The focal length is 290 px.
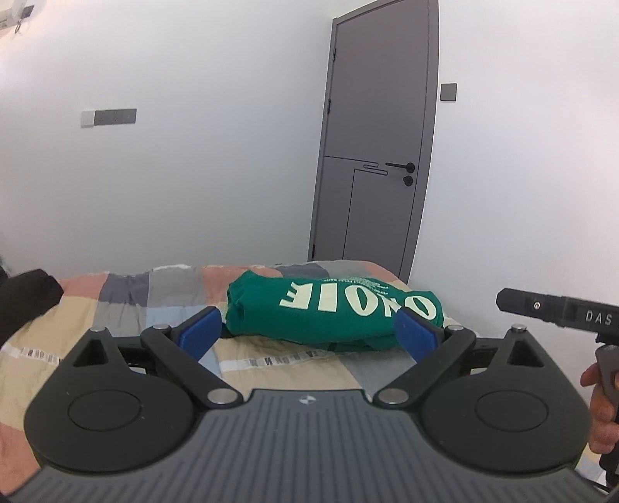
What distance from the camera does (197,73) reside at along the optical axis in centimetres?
147.6

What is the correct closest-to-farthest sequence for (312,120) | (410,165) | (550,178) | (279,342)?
(279,342) < (550,178) < (410,165) < (312,120)

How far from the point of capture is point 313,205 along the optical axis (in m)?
2.222

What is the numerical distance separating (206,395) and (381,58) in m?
1.764

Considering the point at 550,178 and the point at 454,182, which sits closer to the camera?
the point at 550,178

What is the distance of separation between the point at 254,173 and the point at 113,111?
3.492 feet

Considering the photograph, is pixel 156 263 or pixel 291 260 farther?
pixel 291 260

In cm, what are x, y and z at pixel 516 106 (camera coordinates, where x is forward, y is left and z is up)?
(77.9, -78.3, 53.4)

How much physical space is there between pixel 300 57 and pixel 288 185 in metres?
0.977

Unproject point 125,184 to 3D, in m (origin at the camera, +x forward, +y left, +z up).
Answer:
(1.494, 1.147, 0.391)

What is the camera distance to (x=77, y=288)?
658mm

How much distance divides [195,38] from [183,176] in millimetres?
931

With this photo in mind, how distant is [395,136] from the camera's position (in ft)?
4.575

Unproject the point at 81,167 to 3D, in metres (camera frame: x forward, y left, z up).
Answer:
(1.299, 1.400, 0.491)

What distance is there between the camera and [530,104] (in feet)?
2.373

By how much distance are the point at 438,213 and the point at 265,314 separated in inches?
39.30

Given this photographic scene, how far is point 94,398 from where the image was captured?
1.93 inches

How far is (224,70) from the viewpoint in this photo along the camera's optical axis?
5.098ft

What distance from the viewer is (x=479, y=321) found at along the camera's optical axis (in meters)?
1.068

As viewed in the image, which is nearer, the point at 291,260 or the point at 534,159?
the point at 534,159

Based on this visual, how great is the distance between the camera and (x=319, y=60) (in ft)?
5.987

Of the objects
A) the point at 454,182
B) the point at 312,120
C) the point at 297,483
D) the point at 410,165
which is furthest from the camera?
the point at 312,120

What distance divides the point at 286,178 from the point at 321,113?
56.7 centimetres
